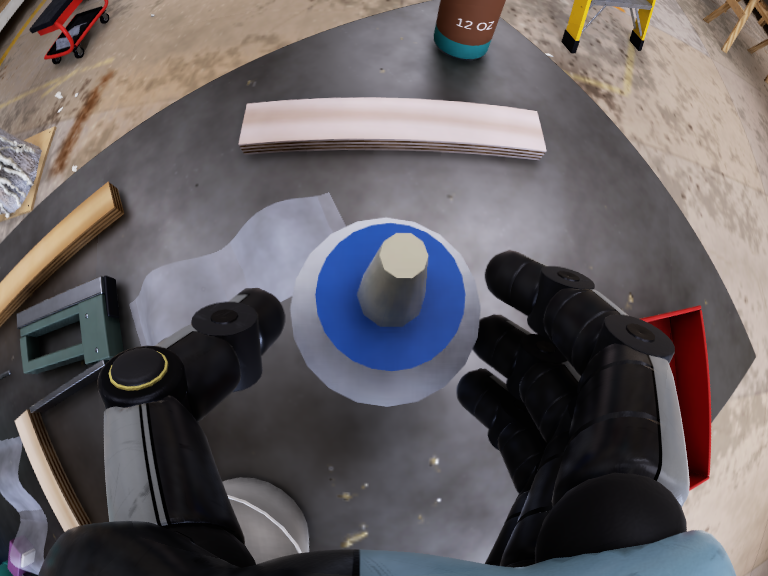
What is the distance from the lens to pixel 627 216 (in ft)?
1.077

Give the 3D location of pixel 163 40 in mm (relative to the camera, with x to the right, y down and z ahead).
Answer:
(-1180, -1324, 1394)

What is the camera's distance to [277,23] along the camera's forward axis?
1.413 m

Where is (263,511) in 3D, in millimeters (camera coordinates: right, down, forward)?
(-79, 146, 200)

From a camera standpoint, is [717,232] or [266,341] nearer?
[266,341]

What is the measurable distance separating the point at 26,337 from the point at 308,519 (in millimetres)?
350

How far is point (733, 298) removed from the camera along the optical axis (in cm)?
123.6

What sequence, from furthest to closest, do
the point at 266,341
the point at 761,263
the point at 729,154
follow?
the point at 729,154 → the point at 761,263 → the point at 266,341

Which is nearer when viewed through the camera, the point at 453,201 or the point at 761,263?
the point at 453,201

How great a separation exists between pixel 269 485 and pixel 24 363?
30.0 cm

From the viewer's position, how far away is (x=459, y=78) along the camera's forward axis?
13.84 inches

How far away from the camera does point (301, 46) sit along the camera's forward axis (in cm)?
35.5

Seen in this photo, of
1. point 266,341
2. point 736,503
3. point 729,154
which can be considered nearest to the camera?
point 266,341

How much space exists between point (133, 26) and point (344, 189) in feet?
7.739

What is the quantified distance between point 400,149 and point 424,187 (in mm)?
45

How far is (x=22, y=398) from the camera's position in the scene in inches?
10.34

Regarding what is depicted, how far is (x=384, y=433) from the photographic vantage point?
28.1cm

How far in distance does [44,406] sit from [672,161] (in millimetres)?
2241

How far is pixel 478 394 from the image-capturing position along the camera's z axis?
6.21 inches

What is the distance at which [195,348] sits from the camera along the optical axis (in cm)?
10.6

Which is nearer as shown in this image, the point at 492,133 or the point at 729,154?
the point at 492,133

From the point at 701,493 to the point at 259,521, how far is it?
6.306ft

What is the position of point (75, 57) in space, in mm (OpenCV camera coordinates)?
(-1887, -1410, 1348)
